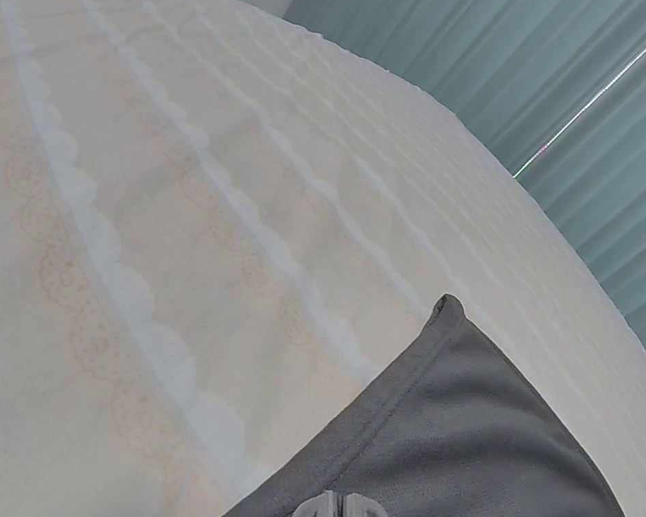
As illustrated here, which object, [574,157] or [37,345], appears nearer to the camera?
[37,345]

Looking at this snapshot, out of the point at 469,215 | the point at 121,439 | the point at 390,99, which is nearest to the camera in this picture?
the point at 121,439

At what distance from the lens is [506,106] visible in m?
1.427

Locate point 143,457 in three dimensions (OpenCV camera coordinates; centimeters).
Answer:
(-5.4, 5.7, 8.8)

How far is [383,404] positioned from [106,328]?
11.1cm

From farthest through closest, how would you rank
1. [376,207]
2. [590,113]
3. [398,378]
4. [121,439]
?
[590,113], [376,207], [398,378], [121,439]

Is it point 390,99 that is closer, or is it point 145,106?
point 145,106

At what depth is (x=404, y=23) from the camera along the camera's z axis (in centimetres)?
162.9

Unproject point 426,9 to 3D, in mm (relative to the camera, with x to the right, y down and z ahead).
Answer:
(478, -1221, 1539)

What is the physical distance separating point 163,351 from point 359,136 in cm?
32.9

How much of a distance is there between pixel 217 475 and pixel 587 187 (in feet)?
5.494

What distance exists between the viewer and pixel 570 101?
125.9 centimetres

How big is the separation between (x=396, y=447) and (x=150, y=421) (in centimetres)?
9.0

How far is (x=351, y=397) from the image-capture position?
5.72 inches

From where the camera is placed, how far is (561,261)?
0.713 metres

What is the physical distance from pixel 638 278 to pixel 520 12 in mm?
1241

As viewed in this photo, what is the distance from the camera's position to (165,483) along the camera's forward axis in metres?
0.086

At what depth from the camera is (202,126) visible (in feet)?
0.732

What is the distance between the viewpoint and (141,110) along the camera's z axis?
20.0 cm

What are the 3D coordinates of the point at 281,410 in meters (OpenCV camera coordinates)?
(-0.016, 0.056, 0.124)

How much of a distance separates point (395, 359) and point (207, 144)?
16.6 cm

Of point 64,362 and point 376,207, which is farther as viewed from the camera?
point 376,207

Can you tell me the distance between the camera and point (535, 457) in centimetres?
16.4
